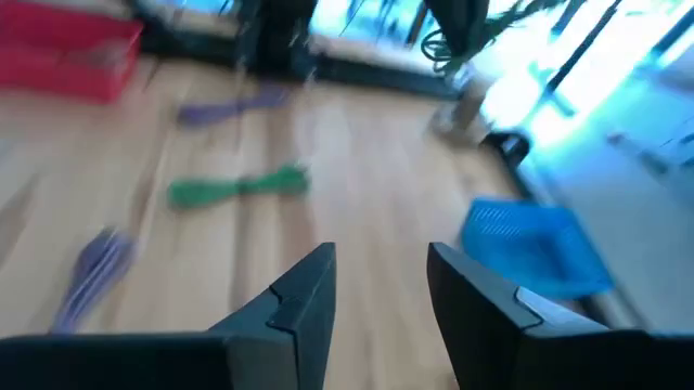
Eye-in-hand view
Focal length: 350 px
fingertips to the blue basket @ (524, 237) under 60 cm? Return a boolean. True
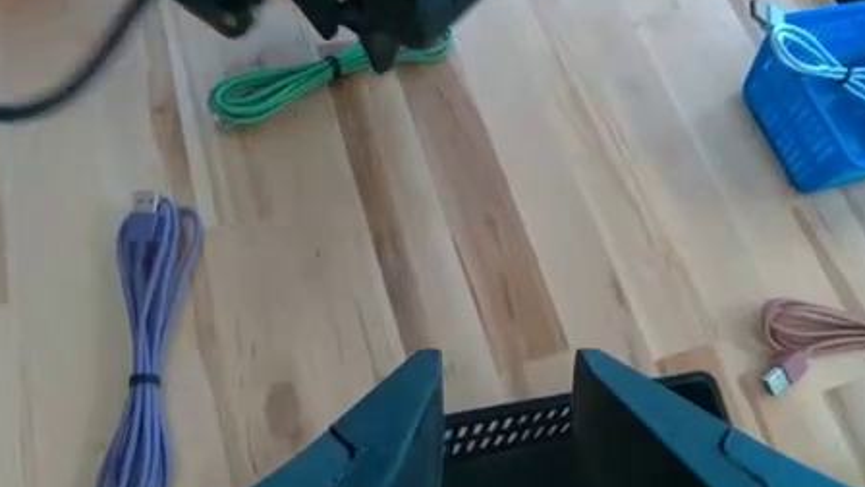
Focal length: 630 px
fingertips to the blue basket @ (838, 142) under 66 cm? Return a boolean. True
